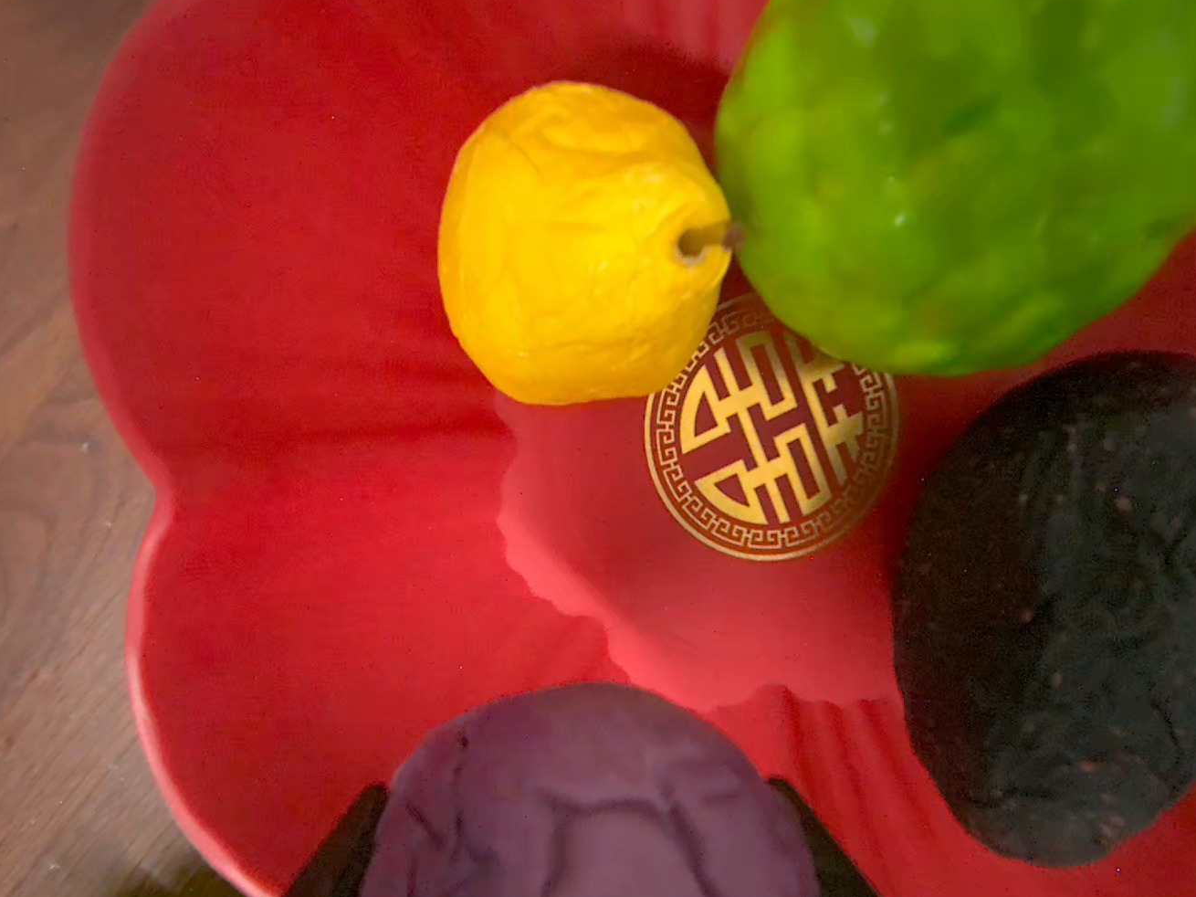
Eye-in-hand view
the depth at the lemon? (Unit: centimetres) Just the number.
9.0
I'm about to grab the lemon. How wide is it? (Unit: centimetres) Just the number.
4.8
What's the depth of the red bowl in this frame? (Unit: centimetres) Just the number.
12.2
